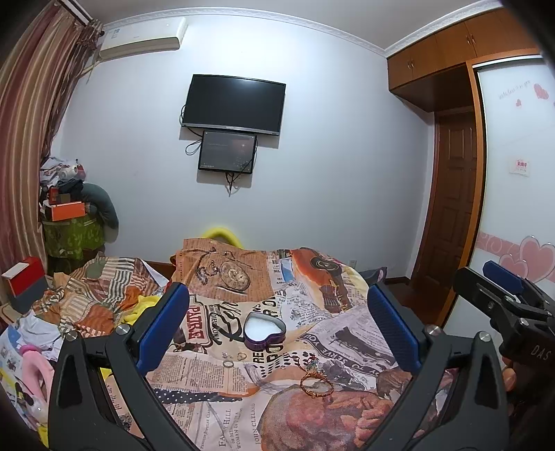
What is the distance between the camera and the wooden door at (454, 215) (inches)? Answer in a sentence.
From the lens, the wooden door at (454, 215) is about 60.9 inches away.
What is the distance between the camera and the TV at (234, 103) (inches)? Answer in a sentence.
From the lens, the TV at (234, 103) is about 53.5 inches away.
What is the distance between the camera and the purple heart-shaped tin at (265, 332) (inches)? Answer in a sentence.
From the lens, the purple heart-shaped tin at (265, 332) is about 17.5 inches away.
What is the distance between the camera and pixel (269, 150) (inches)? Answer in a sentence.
From the lens, pixel (269, 150) is about 61.4 inches away.
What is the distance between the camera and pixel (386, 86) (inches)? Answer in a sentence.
From the lens, pixel (386, 86) is about 64.1 inches away.
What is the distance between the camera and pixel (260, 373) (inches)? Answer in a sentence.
From the lens, pixel (260, 373) is about 13.3 inches away.
